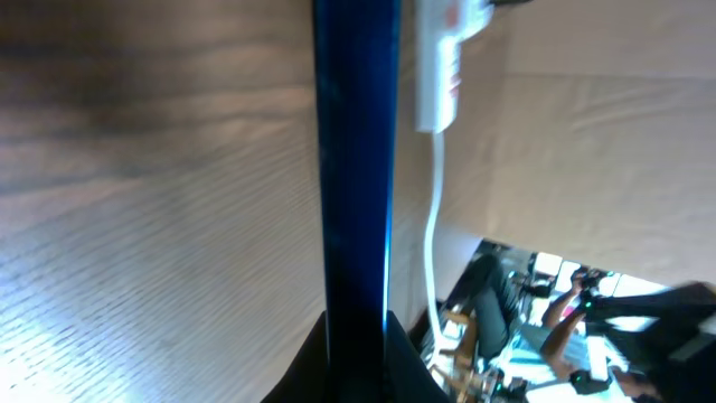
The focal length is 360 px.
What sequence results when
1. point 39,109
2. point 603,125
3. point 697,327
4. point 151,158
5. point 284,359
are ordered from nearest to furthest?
1. point 39,109
2. point 151,158
3. point 697,327
4. point 284,359
5. point 603,125

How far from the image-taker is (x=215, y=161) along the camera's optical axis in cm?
19.9

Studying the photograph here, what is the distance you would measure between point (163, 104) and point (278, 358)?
0.675 feet

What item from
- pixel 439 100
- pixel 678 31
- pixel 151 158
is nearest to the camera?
pixel 151 158

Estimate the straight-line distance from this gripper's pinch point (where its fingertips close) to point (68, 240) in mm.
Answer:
129

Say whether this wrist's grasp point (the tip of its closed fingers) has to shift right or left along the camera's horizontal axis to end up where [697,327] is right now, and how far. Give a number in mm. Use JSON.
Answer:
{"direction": "right", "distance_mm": 191}

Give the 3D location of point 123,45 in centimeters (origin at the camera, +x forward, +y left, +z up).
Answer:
(14.9, 9.8, 6.5)

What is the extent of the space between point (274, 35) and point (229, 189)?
0.096 metres

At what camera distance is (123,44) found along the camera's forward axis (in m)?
0.149

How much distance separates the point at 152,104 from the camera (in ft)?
0.536

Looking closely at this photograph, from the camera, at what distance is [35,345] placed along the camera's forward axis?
143 millimetres

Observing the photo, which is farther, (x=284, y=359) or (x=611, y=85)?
(x=611, y=85)

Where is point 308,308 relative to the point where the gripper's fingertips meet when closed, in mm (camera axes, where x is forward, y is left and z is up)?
(210, 43, -56)

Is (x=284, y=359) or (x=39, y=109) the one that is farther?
(x=284, y=359)

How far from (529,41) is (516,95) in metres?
0.108

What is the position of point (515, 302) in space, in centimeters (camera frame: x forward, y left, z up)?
(202.0, -86.4, -56.3)

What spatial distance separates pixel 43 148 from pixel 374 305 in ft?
0.472

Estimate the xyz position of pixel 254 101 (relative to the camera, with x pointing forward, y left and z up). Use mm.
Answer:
(213, 62, 59)

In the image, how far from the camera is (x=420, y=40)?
1.232ft

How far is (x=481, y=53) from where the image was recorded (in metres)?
0.591

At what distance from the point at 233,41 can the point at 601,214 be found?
2.734 feet

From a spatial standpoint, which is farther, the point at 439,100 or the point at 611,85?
the point at 611,85

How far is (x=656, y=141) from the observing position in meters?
0.676

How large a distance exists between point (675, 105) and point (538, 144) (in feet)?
0.767

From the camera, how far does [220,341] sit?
0.748 ft

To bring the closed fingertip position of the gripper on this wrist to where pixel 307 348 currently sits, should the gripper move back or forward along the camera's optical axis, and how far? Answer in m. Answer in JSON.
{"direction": "back", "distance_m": 0.025}

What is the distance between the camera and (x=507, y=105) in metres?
0.801
